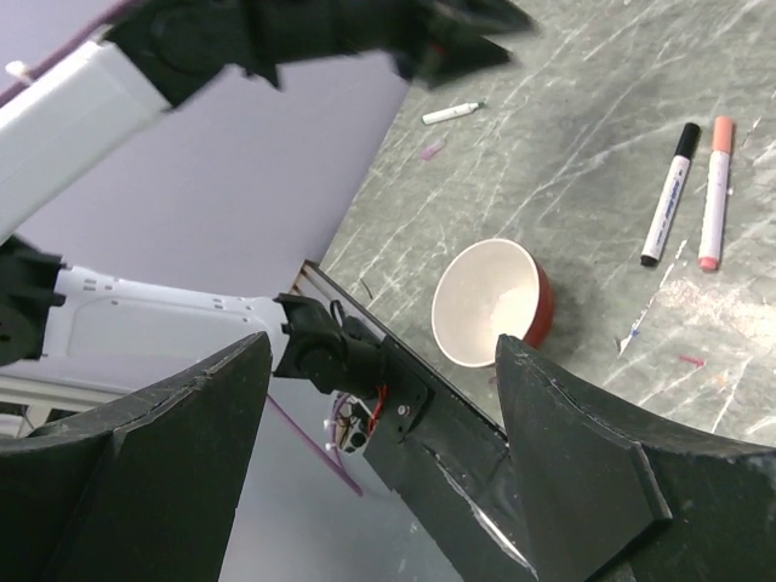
Distance the end effector must still advance to come level with the black pen cap? (Unit: m) Format: JSON
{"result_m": 0.260}
The gripper needs to line up with the black pen cap; what side-to-side move does that take? (Unit: m) Format: JSON Count right as positive.
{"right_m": 0.241}
